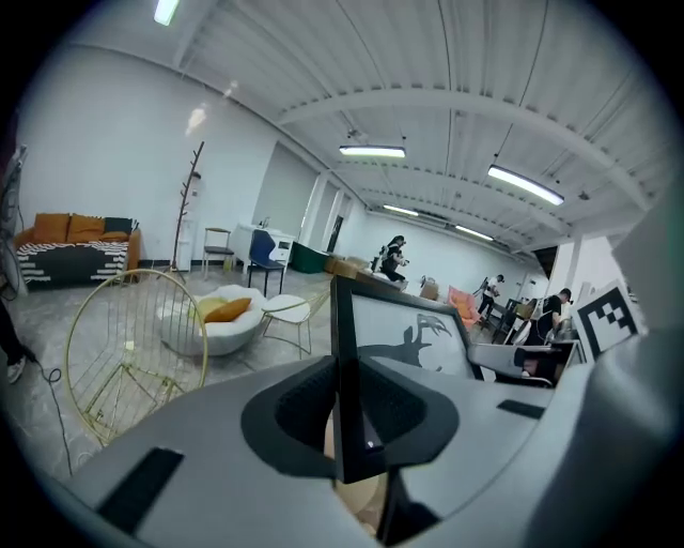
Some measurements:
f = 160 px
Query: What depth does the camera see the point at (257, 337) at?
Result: Roughly 1.28 m
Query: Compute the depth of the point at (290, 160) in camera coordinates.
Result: Roughly 3.00 m
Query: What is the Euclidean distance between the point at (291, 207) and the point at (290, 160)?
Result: Roughly 1.07 m
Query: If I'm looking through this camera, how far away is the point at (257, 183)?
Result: Roughly 2.59 m
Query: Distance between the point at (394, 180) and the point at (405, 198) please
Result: Roughly 1.01 m
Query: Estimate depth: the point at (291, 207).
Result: Roughly 3.58 m
